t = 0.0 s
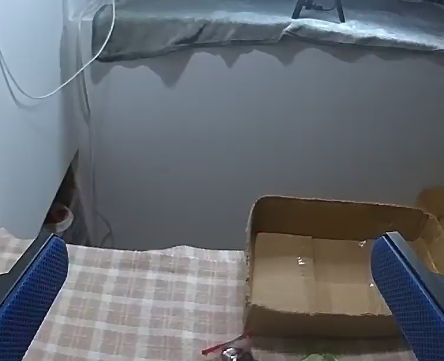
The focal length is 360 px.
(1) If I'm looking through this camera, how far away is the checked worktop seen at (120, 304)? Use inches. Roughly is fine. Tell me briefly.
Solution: Close to 16 inches.
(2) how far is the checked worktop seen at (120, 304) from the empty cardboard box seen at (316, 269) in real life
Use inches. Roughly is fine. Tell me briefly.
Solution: About 10 inches apart.
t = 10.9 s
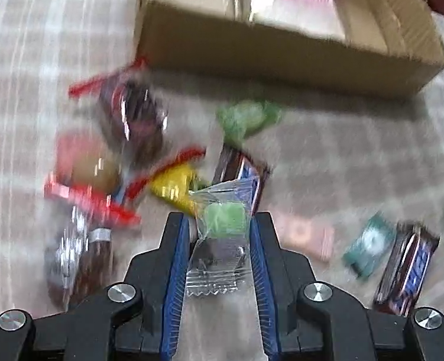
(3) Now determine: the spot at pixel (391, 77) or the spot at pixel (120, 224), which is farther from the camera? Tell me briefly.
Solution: The farther one is the spot at pixel (391, 77).
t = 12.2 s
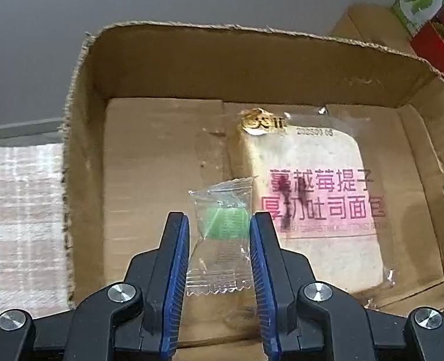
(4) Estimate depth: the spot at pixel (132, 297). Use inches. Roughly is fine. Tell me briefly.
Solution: Estimated at 3 inches.
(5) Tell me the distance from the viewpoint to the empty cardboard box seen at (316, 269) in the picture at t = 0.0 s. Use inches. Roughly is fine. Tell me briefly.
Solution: That's 18 inches.
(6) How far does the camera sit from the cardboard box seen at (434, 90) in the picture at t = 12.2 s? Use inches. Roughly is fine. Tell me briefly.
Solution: About 10 inches from the camera.
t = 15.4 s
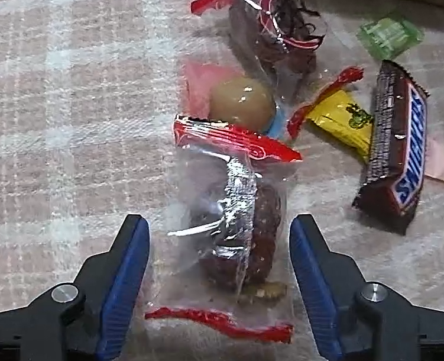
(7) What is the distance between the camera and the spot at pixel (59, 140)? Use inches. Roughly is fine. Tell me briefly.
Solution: That's 6 inches.
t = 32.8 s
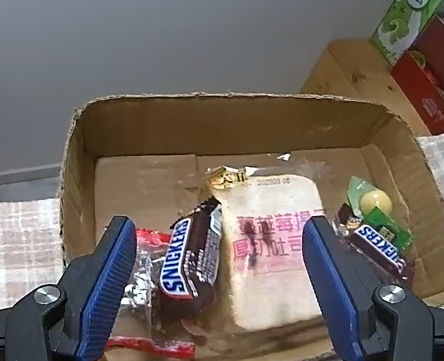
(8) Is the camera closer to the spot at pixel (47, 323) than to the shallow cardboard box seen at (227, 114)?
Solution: Yes
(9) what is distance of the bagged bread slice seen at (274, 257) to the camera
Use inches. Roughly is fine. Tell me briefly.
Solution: 9 inches.
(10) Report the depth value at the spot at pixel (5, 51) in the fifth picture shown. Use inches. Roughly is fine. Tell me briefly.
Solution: I'd say 22 inches.
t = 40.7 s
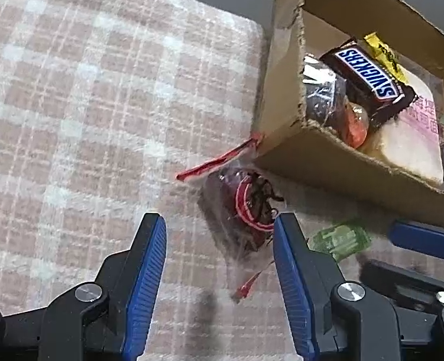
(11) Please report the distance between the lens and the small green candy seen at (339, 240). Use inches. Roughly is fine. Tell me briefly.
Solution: It's about 9 inches away.
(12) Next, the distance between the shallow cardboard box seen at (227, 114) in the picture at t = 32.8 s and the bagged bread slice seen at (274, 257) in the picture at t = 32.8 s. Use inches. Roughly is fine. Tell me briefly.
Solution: The distance is about 4 inches.
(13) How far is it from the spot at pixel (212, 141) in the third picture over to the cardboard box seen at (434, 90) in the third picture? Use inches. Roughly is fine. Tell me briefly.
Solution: They're about 7 inches apart.
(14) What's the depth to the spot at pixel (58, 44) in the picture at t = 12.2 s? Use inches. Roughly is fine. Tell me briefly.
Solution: I'd estimate 25 inches.
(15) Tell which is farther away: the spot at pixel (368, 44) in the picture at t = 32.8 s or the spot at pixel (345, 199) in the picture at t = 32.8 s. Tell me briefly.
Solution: My answer is the spot at pixel (368, 44) in the picture at t = 32.8 s.
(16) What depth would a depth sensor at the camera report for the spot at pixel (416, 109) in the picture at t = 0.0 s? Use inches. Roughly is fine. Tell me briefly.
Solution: Close to 32 inches.
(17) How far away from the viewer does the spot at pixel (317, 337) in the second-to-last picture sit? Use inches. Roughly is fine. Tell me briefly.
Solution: About 9 inches.
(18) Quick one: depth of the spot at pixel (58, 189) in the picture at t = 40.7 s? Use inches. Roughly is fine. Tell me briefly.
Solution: That's 7 inches.
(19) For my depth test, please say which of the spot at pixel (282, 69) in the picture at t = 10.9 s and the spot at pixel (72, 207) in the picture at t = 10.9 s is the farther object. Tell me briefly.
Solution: The spot at pixel (282, 69) in the picture at t = 10.9 s is further away.
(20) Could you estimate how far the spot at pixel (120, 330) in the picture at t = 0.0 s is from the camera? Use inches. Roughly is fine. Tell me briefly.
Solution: Its depth is about 15 inches.
